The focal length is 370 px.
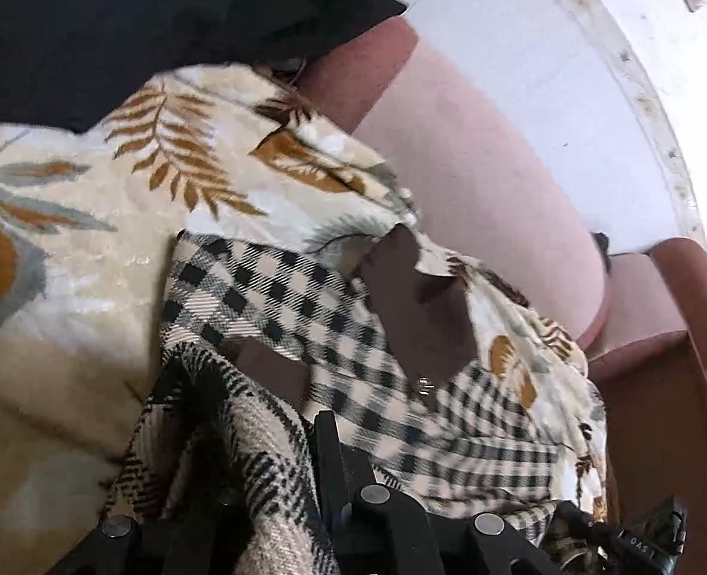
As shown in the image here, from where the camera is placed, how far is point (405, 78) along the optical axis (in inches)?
17.46

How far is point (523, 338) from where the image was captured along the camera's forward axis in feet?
1.797

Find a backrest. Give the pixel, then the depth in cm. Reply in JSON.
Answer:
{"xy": [473, 165], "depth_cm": 50.7}

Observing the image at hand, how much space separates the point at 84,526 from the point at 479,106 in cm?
61.9

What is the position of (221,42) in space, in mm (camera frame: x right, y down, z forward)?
(-122, -255, 298)

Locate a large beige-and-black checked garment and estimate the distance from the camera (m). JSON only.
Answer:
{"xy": [306, 309], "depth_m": 0.255}

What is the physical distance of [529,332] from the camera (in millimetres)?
604

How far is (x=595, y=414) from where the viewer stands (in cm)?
60.8

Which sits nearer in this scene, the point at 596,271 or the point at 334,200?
the point at 334,200

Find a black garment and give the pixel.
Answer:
(115,15)

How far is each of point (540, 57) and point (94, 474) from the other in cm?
89.9

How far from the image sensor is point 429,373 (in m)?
0.319

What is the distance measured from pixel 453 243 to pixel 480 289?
83 mm

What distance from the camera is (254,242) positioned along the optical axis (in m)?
0.275

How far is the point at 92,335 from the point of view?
149 millimetres

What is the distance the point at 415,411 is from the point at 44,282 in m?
0.272

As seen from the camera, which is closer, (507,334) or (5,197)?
(5,197)

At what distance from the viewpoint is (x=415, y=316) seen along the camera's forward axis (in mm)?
341

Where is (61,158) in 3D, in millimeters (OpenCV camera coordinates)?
(-186, -93, 177)

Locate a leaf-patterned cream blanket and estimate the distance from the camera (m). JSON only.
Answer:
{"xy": [7, 237], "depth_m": 0.129}

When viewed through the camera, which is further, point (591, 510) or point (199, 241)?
point (591, 510)
